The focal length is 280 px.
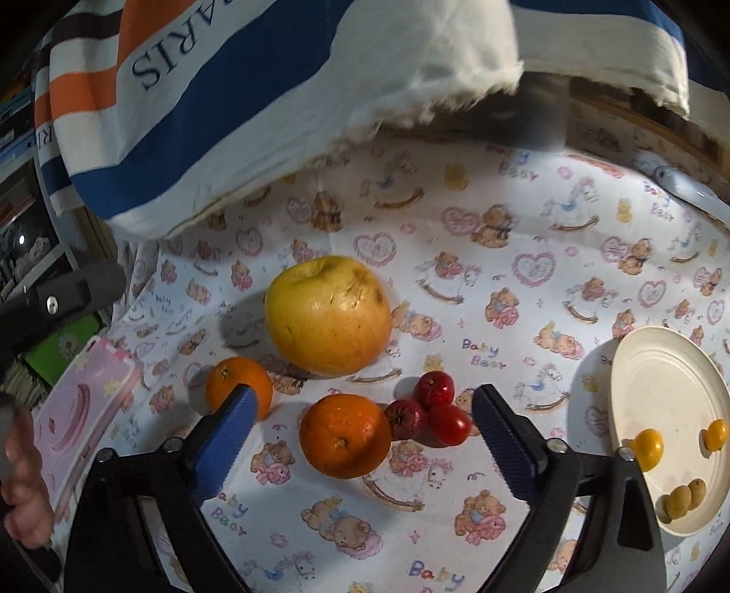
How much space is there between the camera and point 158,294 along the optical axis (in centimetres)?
31.7

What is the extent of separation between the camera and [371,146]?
0.175m

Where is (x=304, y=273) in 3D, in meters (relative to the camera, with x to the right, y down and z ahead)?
(-0.041, -0.023, 0.184)

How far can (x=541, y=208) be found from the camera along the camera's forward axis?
0.155 m

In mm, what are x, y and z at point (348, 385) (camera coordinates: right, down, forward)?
(-12, 57, 198)

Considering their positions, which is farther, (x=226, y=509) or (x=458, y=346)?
(x=458, y=346)

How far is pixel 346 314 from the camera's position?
6.54 inches

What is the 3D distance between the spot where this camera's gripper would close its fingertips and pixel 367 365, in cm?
6.5

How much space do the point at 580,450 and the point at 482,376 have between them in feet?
0.310

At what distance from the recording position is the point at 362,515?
0.126m

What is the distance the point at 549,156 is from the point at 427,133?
0.087 metres

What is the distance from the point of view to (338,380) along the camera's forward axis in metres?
0.202

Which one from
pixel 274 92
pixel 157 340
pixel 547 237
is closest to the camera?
pixel 274 92

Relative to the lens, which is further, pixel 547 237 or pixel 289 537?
pixel 547 237

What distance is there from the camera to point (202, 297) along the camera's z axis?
30.8cm

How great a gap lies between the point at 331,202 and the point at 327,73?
122 mm

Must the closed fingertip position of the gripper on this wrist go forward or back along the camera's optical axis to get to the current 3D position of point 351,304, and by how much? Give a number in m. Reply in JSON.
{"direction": "forward", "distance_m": 0.038}

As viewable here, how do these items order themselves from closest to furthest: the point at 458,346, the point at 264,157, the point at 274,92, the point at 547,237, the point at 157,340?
the point at 274,92 → the point at 264,157 → the point at 547,237 → the point at 458,346 → the point at 157,340

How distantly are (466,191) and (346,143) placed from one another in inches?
3.92

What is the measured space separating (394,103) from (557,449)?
0.115 metres

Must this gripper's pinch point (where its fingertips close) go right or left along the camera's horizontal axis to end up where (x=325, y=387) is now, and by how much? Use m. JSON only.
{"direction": "left", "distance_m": 0.030}

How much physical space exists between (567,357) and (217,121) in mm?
312

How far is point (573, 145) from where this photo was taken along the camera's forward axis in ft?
0.565

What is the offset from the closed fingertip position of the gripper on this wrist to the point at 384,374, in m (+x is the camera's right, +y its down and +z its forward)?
(0.013, 0.012, 0.072)

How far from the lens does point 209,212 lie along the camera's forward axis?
6.68 inches

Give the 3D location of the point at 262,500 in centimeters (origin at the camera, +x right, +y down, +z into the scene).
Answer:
(-6.3, 11.9, 13.4)
